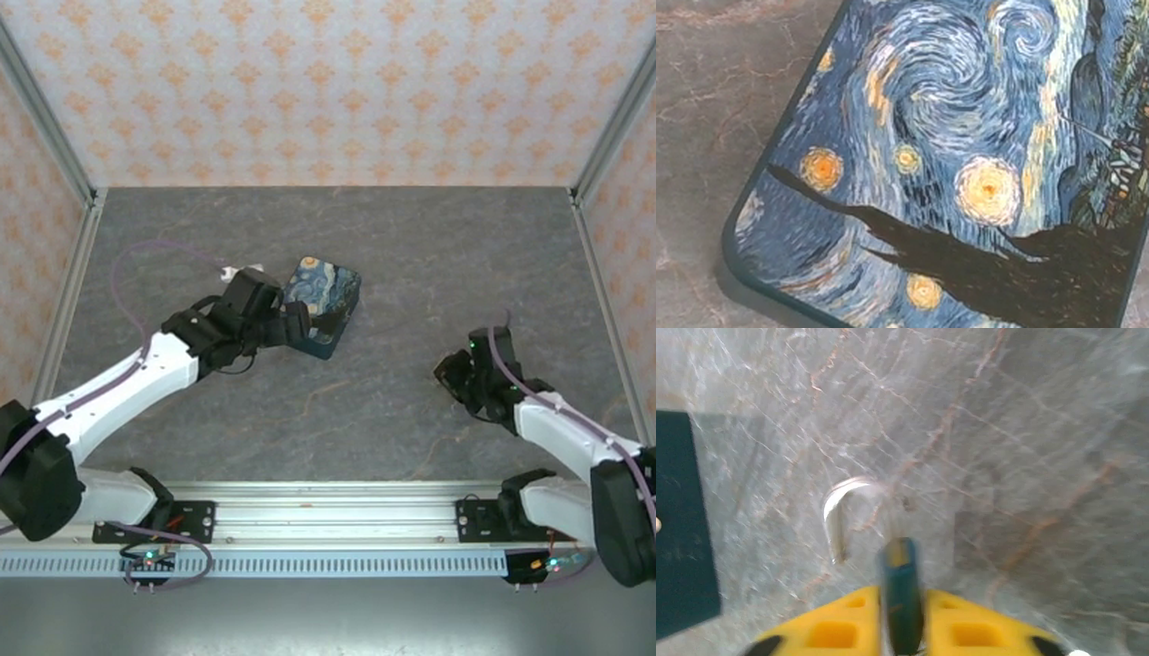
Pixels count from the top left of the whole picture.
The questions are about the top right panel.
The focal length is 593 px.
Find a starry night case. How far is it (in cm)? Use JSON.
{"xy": [968, 149], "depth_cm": 18.9}
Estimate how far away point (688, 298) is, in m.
0.230
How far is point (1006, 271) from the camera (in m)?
0.185
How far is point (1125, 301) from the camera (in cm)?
19.6
